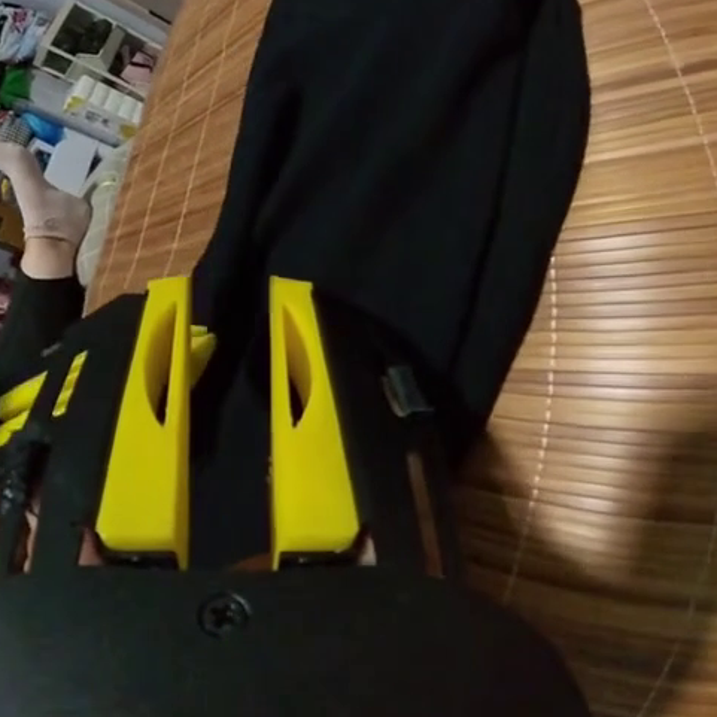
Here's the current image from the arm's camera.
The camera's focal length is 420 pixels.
Judging by eye, pixel (528, 538) is 12.7 cm from the camera.
The z-distance from the camera to pixel (295, 2) is 22.9 cm.
Straight-line distance, pixel (46, 288) to pixel (520, 452): 67.5 cm.
Along the camera's viewing axis, pixel (20, 167) is 49.4 cm out.
Pixel (46, 288) appears at a camera distance of 52.2 cm.
